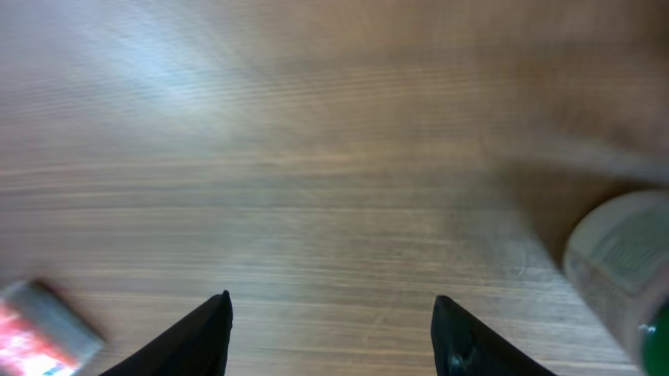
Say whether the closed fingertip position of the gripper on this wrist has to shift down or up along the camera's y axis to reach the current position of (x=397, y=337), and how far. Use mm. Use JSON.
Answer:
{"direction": "down", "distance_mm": 59}

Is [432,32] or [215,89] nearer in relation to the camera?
[432,32]

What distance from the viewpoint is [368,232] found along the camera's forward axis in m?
0.190

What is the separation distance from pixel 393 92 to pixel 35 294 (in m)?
0.281

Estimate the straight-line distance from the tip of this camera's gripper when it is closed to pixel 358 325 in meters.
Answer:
0.129

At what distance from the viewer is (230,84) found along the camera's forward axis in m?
0.176

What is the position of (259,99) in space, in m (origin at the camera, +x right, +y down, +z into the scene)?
(-0.037, -0.045, 0.176)

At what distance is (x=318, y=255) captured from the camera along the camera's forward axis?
20.0 cm

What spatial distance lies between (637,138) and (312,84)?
0.152m

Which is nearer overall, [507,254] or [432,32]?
[432,32]

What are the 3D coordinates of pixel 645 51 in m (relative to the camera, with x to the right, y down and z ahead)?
(0.132, -0.057, 0.141)

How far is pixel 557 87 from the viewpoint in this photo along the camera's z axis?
151 millimetres

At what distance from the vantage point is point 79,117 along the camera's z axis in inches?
7.78

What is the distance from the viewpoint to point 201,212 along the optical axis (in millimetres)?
204

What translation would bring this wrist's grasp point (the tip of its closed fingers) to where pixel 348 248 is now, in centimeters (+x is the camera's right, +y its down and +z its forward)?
(1.0, 0.0, 10.0)

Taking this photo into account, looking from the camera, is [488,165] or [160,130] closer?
[488,165]

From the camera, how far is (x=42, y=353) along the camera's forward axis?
0.233 meters

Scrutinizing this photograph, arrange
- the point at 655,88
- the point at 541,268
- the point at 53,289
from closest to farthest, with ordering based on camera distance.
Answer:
the point at 655,88
the point at 541,268
the point at 53,289

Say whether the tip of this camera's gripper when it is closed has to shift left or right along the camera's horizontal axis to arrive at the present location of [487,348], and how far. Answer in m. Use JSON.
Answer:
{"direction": "right", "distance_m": 0.030}

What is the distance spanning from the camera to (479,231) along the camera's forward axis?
0.586 ft

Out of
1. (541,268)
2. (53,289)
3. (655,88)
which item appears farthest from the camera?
(53,289)

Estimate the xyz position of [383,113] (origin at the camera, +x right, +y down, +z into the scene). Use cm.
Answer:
(2.6, -3.6, 16.8)

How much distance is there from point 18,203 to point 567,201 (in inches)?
13.14

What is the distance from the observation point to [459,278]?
19.0 centimetres

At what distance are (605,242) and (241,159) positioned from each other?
178 mm

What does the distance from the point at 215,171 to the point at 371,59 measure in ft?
0.345

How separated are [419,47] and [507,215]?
9.5cm
